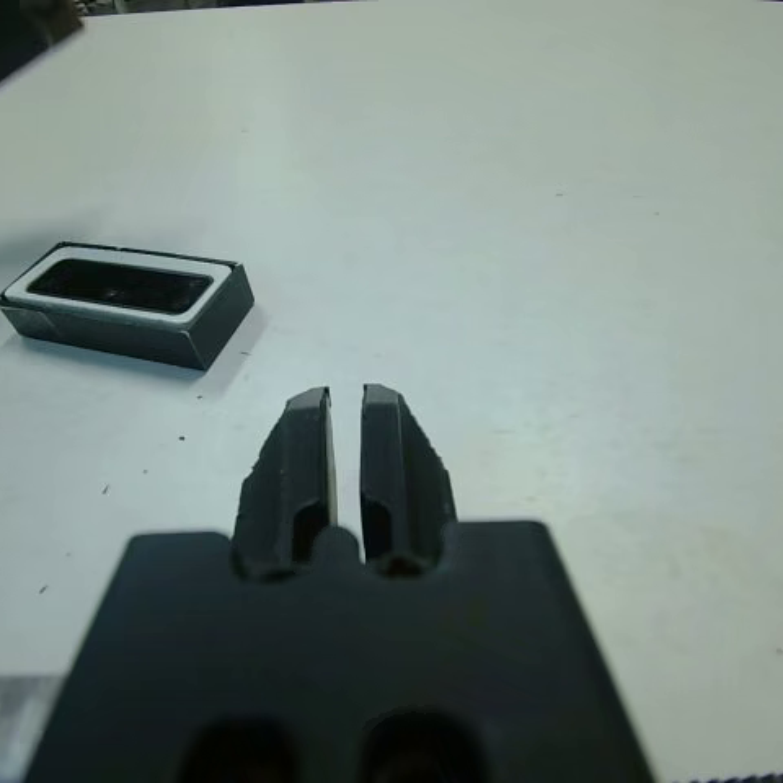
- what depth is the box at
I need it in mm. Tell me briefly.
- About 206 mm.
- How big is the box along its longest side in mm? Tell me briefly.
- Probably 109 mm.
